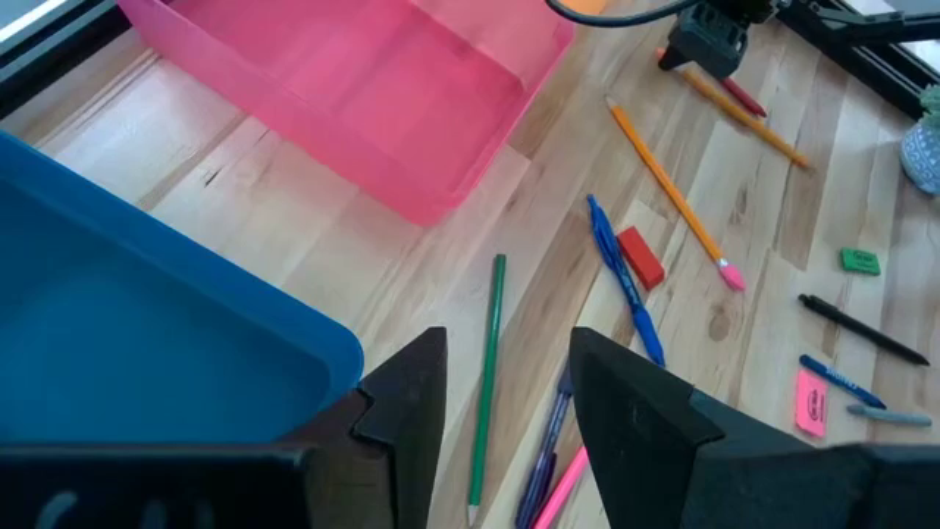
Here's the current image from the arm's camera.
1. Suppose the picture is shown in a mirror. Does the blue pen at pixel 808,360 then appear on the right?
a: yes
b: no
b
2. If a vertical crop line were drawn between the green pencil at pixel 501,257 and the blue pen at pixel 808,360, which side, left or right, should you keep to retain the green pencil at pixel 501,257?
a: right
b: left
b
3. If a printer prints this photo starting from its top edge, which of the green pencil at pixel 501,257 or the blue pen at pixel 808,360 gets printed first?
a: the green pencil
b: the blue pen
a
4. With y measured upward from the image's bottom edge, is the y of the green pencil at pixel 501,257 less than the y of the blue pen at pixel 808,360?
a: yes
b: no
b
